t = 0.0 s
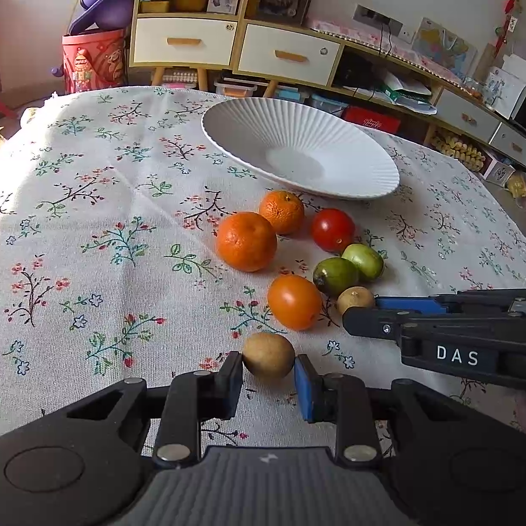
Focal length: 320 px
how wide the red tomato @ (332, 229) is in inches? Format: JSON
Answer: {"result_in": 1.4}
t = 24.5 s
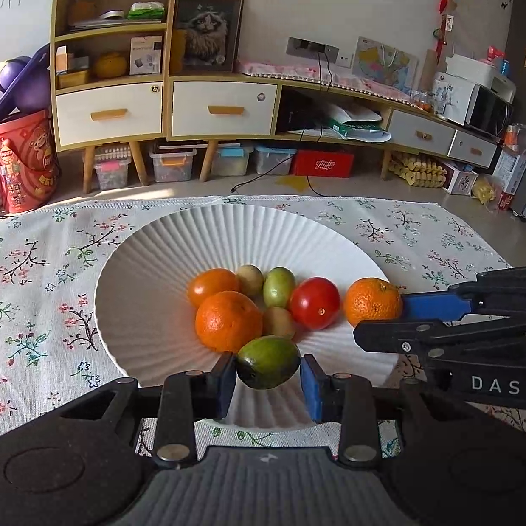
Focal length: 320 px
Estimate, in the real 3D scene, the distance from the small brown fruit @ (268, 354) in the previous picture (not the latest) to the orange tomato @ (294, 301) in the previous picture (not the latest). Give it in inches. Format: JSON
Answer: {"result_in": 1.9}
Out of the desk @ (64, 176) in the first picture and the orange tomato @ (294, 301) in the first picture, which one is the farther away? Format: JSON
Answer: {"result": "desk"}
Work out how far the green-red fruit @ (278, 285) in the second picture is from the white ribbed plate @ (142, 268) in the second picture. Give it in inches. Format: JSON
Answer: {"result_in": 3.9}
